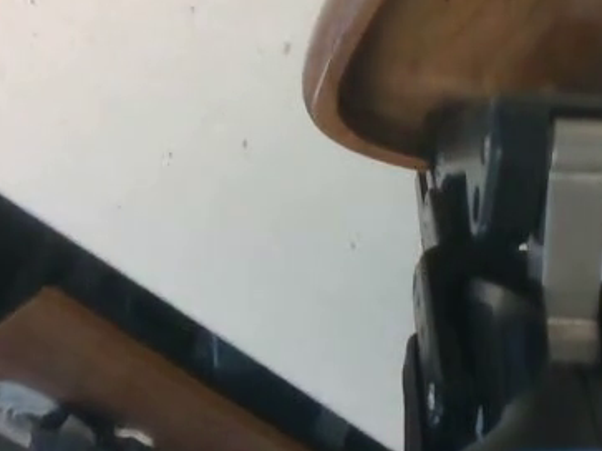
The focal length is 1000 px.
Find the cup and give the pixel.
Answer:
(500,4)

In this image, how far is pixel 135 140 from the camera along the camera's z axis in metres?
0.44

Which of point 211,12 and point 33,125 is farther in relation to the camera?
point 33,125

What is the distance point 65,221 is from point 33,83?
0.11m

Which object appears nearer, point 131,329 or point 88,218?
point 88,218

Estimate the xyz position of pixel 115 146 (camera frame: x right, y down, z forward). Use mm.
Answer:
(-82, -35, 456)

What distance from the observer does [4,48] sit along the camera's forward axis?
0.43 metres

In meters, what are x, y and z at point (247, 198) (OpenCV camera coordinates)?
(-0.023, -0.012, 0.444)

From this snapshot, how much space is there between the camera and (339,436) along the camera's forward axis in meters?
0.77

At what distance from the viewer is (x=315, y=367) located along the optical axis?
56.2cm

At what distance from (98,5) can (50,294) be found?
41.9 centimetres

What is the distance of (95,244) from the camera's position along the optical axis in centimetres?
54.6

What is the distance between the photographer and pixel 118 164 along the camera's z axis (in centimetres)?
46.8

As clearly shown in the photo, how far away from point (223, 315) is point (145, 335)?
0.746 feet

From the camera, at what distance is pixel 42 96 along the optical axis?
0.45 metres

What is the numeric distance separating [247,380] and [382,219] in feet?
1.27

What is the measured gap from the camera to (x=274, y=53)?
358 millimetres

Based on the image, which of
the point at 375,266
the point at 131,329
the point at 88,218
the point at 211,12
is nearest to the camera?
the point at 211,12
